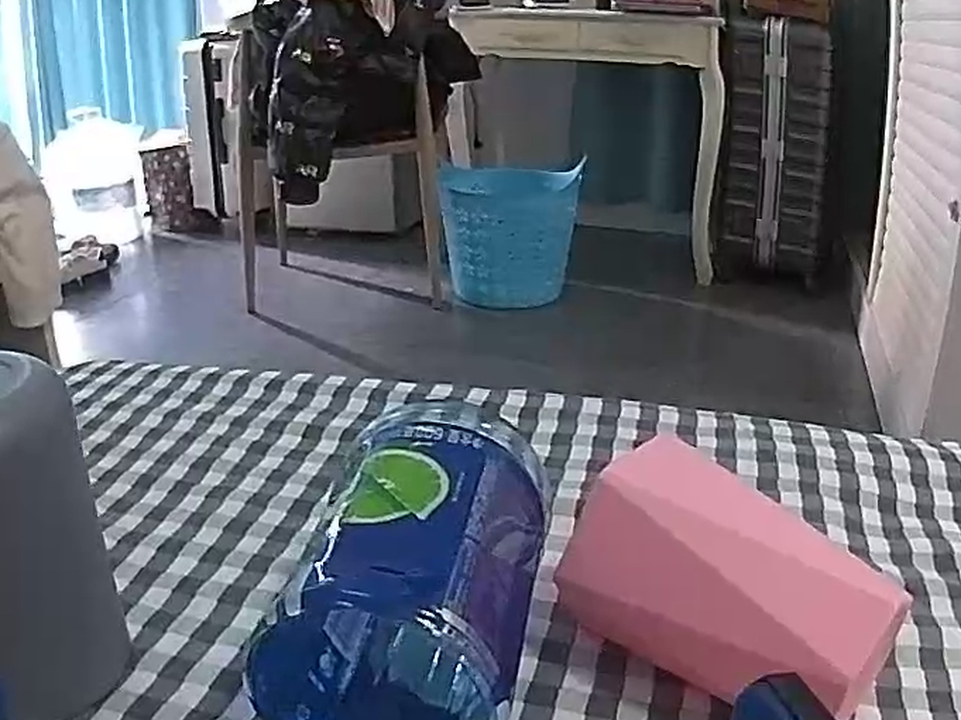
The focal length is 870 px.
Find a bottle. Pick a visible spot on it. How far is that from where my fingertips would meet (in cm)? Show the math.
Where the fingertips would meet: pixel (379, 660), depth ~ 12.9 cm
Bottle: pixel (384, 667), depth ~ 20.0 cm
Forward = object depth - fingertip depth = 20.0 - 12.9 = 7.1 cm
Right of the fingertips ~ 0.2 cm
Down from the fingertips ~ 2.1 cm
Straight-line distance = sqrt(forward**2 + right**2 + down**2) = sqrt(7.1**2 + 0.2**2 + 2.1**2) = 7.4 cm
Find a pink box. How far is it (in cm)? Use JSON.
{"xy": [682, 565], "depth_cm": 23.0}
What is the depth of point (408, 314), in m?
2.046
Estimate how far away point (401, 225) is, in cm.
261.9
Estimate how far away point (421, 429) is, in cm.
26.7
